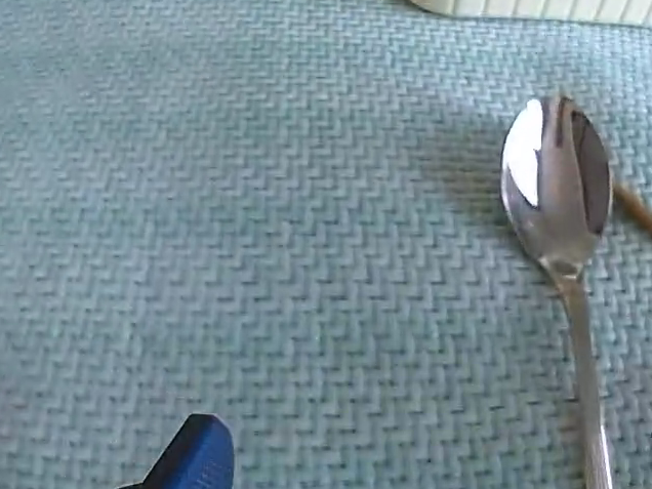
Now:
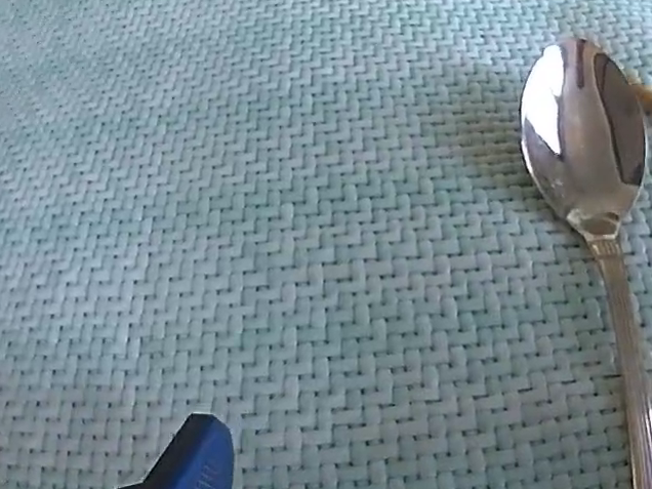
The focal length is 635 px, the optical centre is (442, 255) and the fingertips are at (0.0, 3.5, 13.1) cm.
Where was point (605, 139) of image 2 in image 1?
[577, 193]
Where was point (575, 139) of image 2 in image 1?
[550, 191]
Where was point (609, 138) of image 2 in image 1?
[581, 192]
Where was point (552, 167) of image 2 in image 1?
[526, 212]
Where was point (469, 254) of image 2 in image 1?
[449, 284]
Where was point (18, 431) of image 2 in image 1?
[20, 419]
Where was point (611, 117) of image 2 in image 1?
[584, 173]
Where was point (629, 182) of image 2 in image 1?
[595, 232]
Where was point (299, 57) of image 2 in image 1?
[296, 79]
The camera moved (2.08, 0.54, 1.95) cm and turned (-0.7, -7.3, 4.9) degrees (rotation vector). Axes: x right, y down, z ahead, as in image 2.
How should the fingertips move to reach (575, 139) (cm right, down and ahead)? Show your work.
Same point in image 1: (550, 191)
Lens distortion: small
Without the rotation = (550, 191) rotated by (0.7, 7.3, -4.9) degrees = (629, 168)
Disparity in x = 629 - 575 = 54 px
Pixels from centre = 629 - 442 = 187 px
Depth = (focal length * move right - pixels from centre * move ahead) / disparity = (635 * 2.08 - 187 * 1.95) / 54 = (1320.8 - 364.65) / 54 = 956.15 / 54 = 17.7 cm
Right of the camera = (x - centre x) * depth / focal length = (575 - 442) * 17.7 / 635 = 3.7 cm
Down from the camera = (y - centre y) * depth / focal length = (139 - 255) * 17.7 / 635 = -3.2 cm
From the fingertips = (right, down, depth) - fingertips = (3.7, -3.2, 17.7) - (0.0, 3.5, 13.1) = (3.7, -6.7, 4.6) cm
Would closing now pinch that exact spot? no
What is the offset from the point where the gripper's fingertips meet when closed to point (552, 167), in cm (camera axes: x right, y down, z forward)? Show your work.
Same point in image 1: (526, 212)
Lens distortion: small
Without the rotation = (526, 212) rotated by (0.7, 7.3, -4.9) degrees = (606, 192)
Disparity in x = 606 - 552 = 54 px
Pixels from centre = 606 - 442 = 164 px
Depth = (focal length * move right - pixels from centre * move ahead) / disparity = (635 * 2.08 - 164 * 1.95) / 54 = (1320.8 - 319.8) / 54 = 1001 / 54 = 18.5 cm
Right of the camera = (x - centre x) * depth / focal length = (552 - 442) * 18.5 / 635 = 3.2 cm
Down from the camera = (y - centre y) * depth / focal length = (167 - 255) * 18.5 / 635 = -2.6 cm
From the fingertips = (right, down, depth) - fingertips = (3.2, -2.6, 18.5) - (0.0, 3.5, 13.1) = (3.2, -6.1, 5.4) cm
Would closing now pinch that exact spot? no
